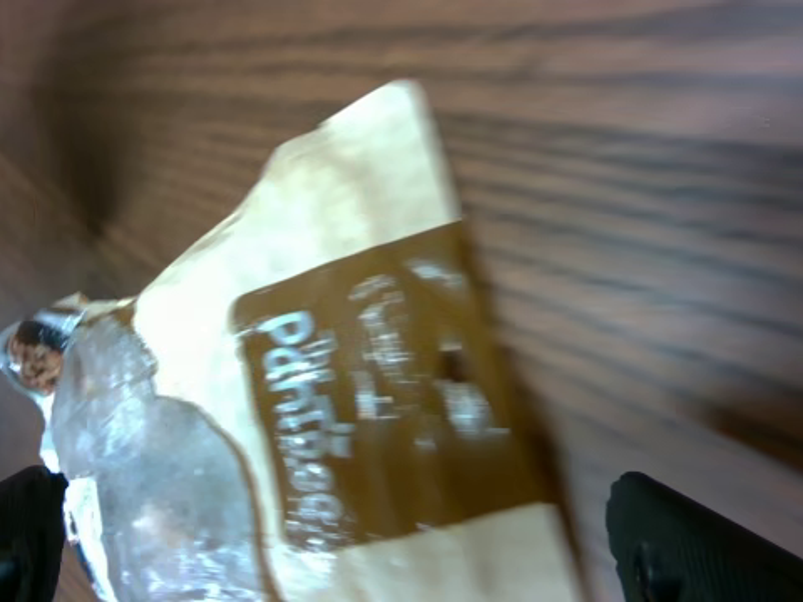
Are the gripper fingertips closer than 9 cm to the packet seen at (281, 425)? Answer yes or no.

Yes.

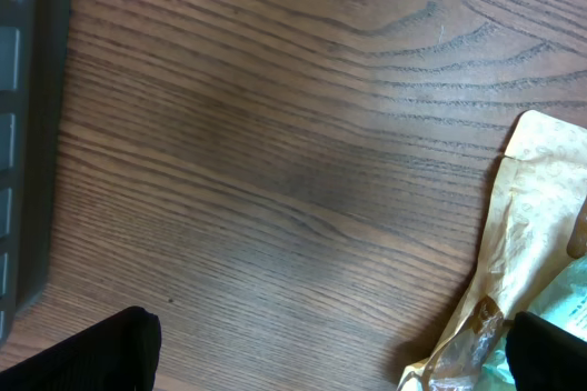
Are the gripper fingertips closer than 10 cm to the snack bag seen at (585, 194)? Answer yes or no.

No.

